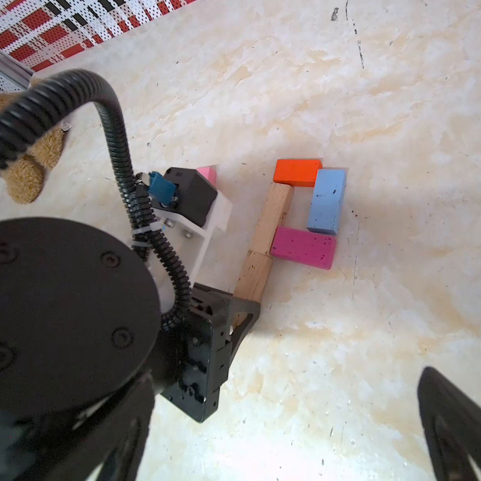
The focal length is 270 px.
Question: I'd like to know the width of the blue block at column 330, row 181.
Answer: Just about 0.03 m.

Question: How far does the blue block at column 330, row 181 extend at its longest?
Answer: It measures roughly 0.06 m.

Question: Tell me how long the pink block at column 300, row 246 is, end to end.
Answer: Estimated 0.06 m.

